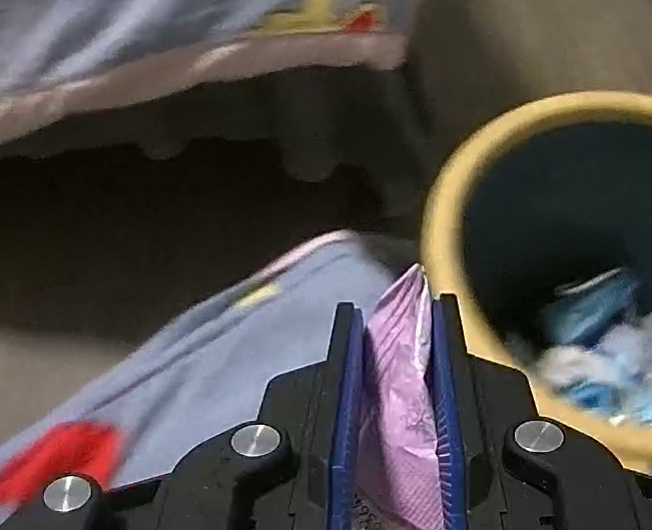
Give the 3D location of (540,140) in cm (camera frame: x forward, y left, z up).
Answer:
(39.5, -14.5, 8.3)

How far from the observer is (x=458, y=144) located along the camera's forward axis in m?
0.74

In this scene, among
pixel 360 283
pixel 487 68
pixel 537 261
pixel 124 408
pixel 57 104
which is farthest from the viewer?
pixel 487 68

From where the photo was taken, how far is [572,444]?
2.85 inches

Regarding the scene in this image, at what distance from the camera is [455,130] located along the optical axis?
0.76 meters

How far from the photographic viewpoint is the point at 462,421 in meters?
0.08

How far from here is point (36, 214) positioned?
2.432 feet

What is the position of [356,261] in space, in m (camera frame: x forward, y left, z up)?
(0.374, -0.018, 0.002)

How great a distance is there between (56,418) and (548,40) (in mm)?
840

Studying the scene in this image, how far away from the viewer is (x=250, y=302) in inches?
14.11

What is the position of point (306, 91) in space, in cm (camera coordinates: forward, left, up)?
(49.8, 1.7, 14.3)

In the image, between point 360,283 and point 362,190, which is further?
point 362,190

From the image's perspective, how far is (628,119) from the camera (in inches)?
15.22

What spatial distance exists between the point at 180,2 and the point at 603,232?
1.213 feet

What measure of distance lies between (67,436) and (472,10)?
34.23 inches

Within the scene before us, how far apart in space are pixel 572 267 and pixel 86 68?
421mm

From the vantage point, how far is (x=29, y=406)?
0.59 m

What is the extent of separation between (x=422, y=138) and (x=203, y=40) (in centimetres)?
28.1

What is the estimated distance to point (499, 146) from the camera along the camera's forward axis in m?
0.38

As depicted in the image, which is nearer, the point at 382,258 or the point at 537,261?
the point at 382,258

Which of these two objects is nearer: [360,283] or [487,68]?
[360,283]

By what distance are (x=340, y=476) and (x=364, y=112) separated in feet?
1.59

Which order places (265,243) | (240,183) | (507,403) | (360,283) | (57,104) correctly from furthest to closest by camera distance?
(240,183), (265,243), (57,104), (360,283), (507,403)
